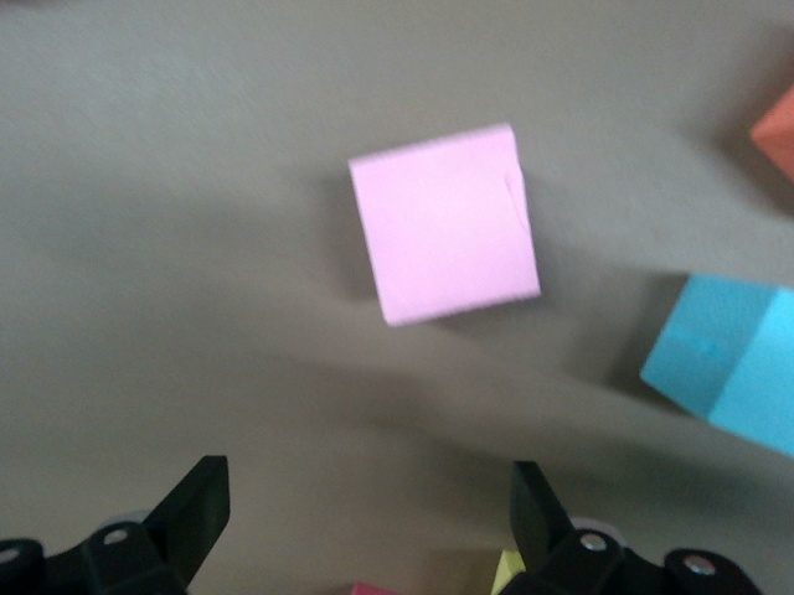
Seen from the camera, does reaching the pink block located at column 442, row 203 from its left put the hand between the orange block located at column 773, row 133 and the pink block located at column 442, row 203? Answer: no
In image terms, which way, right or left, should the gripper shift to go from the orange block located at column 773, row 133 over to the pink block located at column 442, row 203? Answer: left
